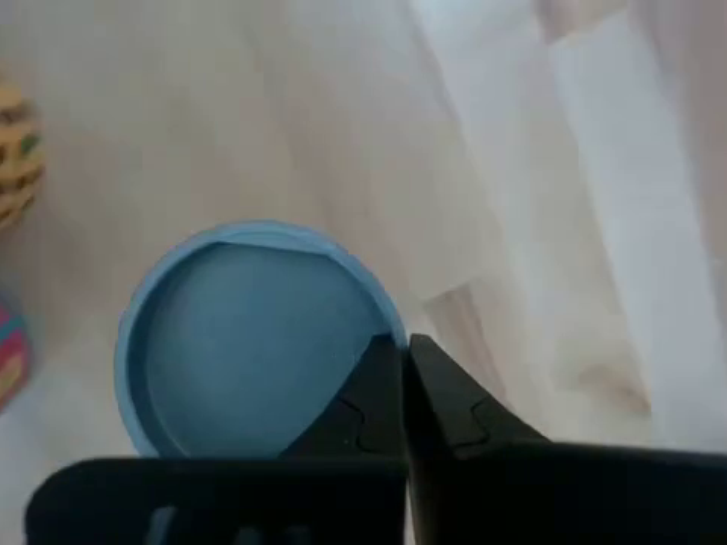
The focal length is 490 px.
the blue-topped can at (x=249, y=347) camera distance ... 113 millimetres
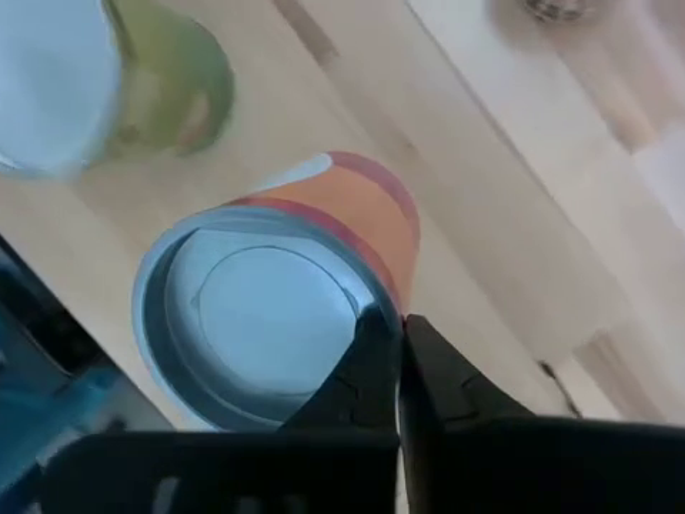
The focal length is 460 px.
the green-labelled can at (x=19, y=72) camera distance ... 139 millimetres
